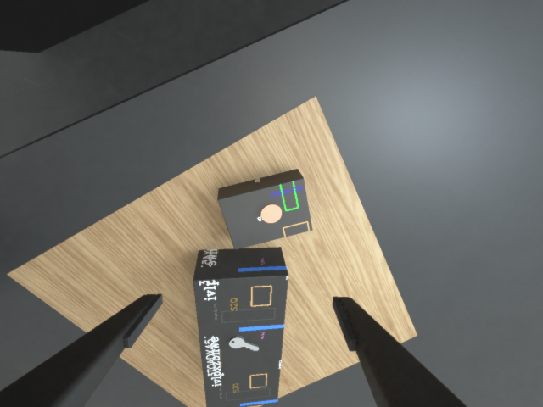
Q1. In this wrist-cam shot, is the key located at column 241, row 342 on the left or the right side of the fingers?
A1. Left.

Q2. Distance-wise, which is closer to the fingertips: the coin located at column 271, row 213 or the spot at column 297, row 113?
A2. The coin located at column 271, row 213.

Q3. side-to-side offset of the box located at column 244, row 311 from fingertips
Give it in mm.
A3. 22 millimetres to the left.

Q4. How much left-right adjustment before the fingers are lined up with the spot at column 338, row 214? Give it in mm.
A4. 91 millimetres to the right.

